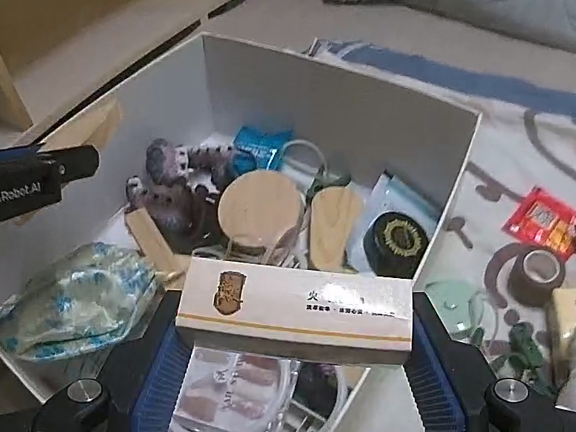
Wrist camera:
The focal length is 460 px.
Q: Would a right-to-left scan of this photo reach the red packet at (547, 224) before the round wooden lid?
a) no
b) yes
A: b
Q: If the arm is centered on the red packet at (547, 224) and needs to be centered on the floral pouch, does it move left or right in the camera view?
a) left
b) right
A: a
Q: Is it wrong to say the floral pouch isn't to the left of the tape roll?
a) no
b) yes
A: b
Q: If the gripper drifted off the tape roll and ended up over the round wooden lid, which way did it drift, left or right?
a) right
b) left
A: b
